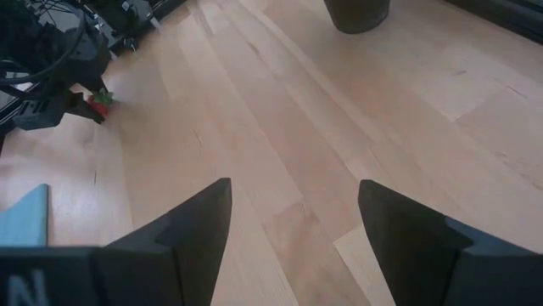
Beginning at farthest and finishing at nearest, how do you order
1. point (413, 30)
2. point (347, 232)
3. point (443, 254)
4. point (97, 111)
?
point (97, 111) → point (413, 30) → point (347, 232) → point (443, 254)

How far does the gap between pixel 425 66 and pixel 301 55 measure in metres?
0.140

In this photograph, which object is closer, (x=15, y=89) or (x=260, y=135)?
(x=260, y=135)

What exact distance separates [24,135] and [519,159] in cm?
74.8

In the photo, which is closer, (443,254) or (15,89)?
(443,254)

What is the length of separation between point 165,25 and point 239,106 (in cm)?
30.6

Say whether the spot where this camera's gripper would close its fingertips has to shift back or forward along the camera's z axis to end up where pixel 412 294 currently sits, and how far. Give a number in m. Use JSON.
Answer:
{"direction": "back", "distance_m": 0.037}

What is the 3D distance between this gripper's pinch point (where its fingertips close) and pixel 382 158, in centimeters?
16.0

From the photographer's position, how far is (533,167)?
19.6 cm

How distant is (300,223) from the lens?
243 mm

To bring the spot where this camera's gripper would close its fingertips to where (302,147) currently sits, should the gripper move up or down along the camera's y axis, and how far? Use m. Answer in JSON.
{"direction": "up", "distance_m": 0.024}

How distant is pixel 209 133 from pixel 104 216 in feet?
0.555

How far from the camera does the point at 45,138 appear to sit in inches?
19.56

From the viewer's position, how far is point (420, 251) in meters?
0.069

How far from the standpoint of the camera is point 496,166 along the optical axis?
8.08 inches

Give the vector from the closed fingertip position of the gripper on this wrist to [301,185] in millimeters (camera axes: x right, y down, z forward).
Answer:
(19, 12, 151)

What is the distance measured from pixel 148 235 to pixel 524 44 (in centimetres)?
32.7

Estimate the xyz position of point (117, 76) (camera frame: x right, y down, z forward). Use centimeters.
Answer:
(-28.2, -14.2, 50.5)

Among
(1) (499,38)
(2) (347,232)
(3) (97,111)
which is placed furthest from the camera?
(3) (97,111)

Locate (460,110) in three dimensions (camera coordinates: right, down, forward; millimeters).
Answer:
(163, -36, 234)

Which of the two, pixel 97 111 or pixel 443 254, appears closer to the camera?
pixel 443 254

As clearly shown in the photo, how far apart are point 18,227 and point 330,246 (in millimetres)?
433

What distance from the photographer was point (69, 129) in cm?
48.0

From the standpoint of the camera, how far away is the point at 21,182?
1.498ft

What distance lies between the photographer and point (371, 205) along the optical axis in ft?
0.310

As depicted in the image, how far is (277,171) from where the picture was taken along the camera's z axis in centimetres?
27.7

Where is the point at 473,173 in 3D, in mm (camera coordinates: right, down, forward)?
(155, 16, 209)
